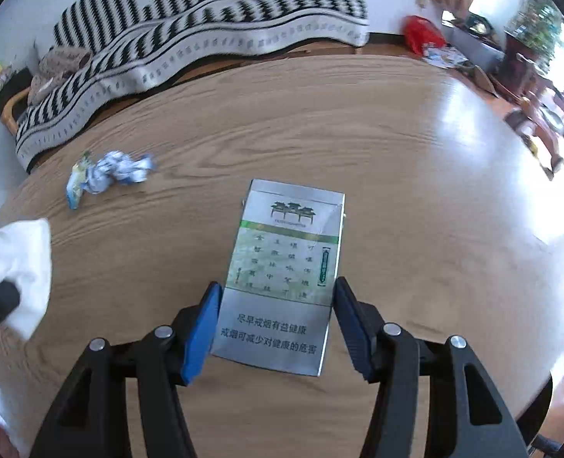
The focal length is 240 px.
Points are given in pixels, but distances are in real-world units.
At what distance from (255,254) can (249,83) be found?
0.273 metres

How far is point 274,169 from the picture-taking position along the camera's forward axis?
20.6 centimetres

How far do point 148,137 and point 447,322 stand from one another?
1.207 ft

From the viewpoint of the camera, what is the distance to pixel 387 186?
18.9 cm

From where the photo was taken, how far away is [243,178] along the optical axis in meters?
0.204

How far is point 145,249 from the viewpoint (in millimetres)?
180

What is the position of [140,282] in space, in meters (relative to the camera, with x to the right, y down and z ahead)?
(-0.116, 0.044, 0.166)

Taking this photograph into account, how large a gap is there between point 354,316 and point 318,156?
0.518 feet

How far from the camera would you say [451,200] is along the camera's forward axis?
6.98 inches

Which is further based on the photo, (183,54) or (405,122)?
(183,54)

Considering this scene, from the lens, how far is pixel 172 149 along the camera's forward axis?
23.4 centimetres

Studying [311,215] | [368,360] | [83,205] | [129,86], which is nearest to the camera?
[368,360]

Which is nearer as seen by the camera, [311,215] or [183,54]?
[311,215]

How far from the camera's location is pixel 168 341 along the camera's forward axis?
6.9 centimetres

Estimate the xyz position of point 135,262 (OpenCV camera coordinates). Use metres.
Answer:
(-0.126, 0.029, 0.175)

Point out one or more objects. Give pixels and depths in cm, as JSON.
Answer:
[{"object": "cigarette pack", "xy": [286, 276], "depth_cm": 11.7}, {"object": "wooden table", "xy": [392, 168], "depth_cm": 19.7}]

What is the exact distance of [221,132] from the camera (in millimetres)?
237
